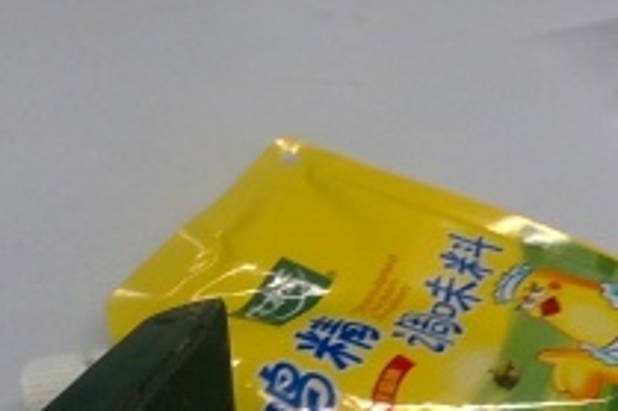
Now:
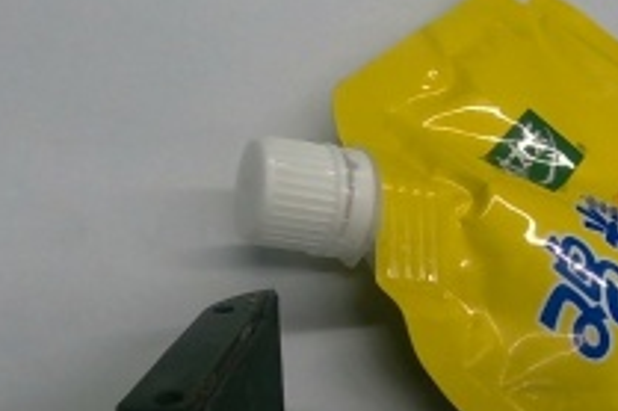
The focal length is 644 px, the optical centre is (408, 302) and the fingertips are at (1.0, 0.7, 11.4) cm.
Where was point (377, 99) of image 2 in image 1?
[147, 293]
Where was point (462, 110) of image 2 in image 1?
[224, 277]
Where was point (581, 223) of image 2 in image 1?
[293, 347]
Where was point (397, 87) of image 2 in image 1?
[167, 277]
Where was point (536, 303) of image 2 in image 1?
out of view
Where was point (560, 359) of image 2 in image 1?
out of view
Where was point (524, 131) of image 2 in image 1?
[276, 277]
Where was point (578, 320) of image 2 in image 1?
out of view
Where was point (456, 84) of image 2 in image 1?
[221, 257]
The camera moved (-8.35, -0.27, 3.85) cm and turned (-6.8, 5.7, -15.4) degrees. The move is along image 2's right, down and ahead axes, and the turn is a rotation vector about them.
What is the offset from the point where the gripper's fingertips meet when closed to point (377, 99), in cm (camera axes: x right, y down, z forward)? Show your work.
Match in image 1: (147, 293)
Lens distortion: small
Corrected for the turn = (147, 293) rotated by (6.8, -5.7, 15.4) degrees = (88, 132)
Shift in x = 88 - 377 = -289 px
Pixels from centre = 88 - 408 = -320 px
Depth = (focal length * move right - pixels from centre * move ahead) / shift = (644 * (-8.35) - (-320) * 3.85) / (-289) = (-5377.4 - (-1232)) / (-289) = -4145.4 / (-289) = 14.3 cm
Right of the camera = (x - centre x) * depth / focal length = (377 - 408) * 14.3 / 644 = -0.7 cm
Down from the camera = (y - centre y) * depth / focal length = (99 - 302) * 14.3 / 644 = -4.5 cm
From the fingertips = (right, down, depth) - fingertips = (-0.7, -4.5, 14.3) - (1.0, 0.7, 11.4) = (-1.7, -5.2, 2.9) cm
Is that point where the fingertips would close? no
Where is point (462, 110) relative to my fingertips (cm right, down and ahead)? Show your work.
Match in image 1: (224, 277)
Lens distortion: small
Corrected for the turn = (224, 277) rotated by (6.8, -5.7, 15.4) degrees = (174, 139)
Shift in x = 174 - 462 = -288 px
Pixels from centre = 174 - 408 = -234 px
Depth = (focal length * move right - pixels from centre * move ahead) / shift = (644 * (-8.35) - (-234) * 3.85) / (-288) = (-5377.4 - (-900.9)) / (-288) = -4476.5 / (-288) = 15.5 cm
Right of the camera = (x - centre x) * depth / focal length = (462 - 408) * 15.5 / 644 = 1.3 cm
Down from the camera = (y - centre y) * depth / focal length = (110 - 302) * 15.5 / 644 = -4.6 cm
From the fingertips = (right, down, depth) - fingertips = (1.3, -4.6, 15.5) - (1.0, 0.7, 11.4) = (0.3, -5.3, 4.1) cm
Is that point where the fingertips would close? no
